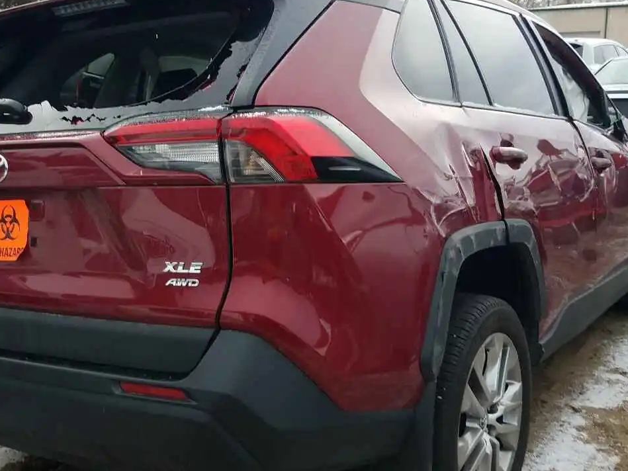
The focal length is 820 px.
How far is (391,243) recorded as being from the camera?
208 centimetres

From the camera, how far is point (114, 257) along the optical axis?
2.02 metres

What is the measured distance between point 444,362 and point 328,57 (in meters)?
0.90

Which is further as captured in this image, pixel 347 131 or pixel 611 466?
pixel 611 466

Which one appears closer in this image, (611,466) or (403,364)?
(403,364)

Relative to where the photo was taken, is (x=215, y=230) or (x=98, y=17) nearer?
(x=215, y=230)

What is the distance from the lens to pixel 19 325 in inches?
82.8

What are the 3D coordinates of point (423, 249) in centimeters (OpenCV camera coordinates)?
(28, 4, 218)

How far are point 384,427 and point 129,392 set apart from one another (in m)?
0.66

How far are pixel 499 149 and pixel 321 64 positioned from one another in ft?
2.80

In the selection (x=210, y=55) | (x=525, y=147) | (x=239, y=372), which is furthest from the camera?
(x=525, y=147)

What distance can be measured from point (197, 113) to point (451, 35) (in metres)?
1.21

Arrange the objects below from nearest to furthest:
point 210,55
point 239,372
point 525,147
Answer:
point 239,372, point 210,55, point 525,147

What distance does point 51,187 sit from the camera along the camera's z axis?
6.78 feet

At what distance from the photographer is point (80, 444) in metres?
2.04

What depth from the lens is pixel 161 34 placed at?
2.52 meters

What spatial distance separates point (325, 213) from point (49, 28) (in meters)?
1.35

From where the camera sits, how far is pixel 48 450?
7.04 ft

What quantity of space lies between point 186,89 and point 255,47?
0.21 metres

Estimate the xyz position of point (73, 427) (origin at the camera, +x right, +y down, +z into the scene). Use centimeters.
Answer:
(-60, 48, 202)

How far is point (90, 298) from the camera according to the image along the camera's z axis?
6.64 ft

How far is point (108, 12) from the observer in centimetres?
253

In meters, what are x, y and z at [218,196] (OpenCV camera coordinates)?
(-0.22, -0.09, 1.92)
